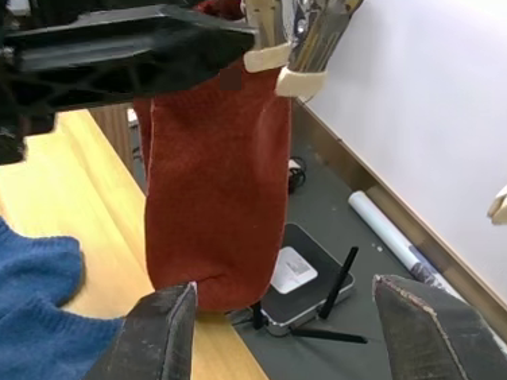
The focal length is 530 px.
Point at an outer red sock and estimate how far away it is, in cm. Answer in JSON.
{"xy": [216, 201], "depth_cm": 31.5}
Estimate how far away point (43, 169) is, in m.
0.47
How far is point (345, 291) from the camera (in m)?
1.11
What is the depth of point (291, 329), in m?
1.04
